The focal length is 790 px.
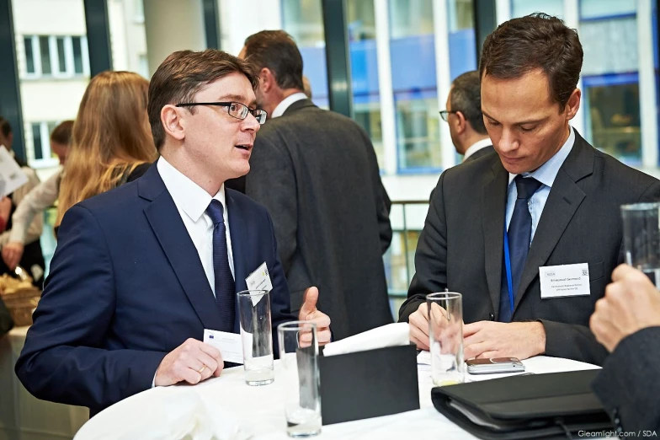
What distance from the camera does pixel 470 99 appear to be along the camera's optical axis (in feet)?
13.0

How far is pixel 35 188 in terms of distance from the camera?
5.12 meters

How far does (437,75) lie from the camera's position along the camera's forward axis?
310 inches

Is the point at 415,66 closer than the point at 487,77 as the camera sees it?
No

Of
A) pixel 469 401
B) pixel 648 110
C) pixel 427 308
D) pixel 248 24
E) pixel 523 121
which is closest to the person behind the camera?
pixel 469 401

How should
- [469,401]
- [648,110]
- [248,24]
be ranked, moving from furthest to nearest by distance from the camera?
[248,24] > [648,110] > [469,401]

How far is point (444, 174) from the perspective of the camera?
107 inches

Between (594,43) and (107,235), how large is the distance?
585cm

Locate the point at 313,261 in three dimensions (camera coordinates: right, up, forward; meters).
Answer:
(-0.08, -0.20, 3.80)

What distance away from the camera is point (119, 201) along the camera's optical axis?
2.30 metres

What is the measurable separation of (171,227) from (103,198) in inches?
8.6

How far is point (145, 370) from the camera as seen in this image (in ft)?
6.67

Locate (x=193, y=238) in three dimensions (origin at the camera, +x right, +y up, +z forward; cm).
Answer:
(-41, -6, 235)

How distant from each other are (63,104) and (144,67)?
3.22 ft

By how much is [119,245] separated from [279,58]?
198 centimetres

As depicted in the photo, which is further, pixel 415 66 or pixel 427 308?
pixel 415 66

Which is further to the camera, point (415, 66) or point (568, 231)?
point (415, 66)

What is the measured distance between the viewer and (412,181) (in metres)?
8.32

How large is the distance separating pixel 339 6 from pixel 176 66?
185 inches

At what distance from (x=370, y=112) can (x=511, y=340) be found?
6064mm

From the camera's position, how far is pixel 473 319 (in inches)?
96.0

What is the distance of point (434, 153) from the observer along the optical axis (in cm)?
838

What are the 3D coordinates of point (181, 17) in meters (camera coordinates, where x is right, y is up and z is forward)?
(-1.41, 1.93, 7.51)
